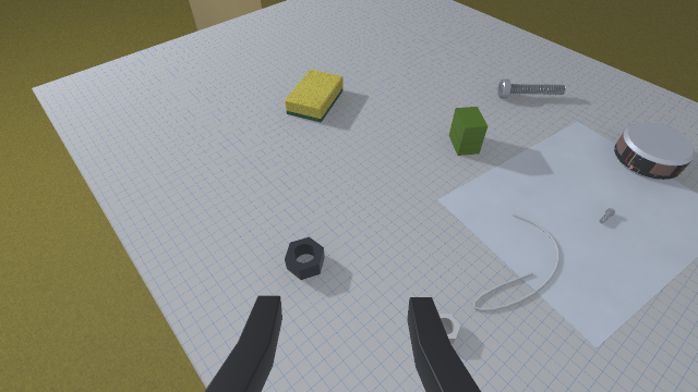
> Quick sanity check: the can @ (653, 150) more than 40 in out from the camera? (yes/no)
no
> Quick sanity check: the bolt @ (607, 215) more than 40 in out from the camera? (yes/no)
no
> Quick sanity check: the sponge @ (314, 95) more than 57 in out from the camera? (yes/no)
no
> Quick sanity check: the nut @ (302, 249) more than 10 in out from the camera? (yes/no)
yes
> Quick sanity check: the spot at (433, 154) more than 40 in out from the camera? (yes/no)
no
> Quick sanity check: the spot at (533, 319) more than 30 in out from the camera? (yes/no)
no
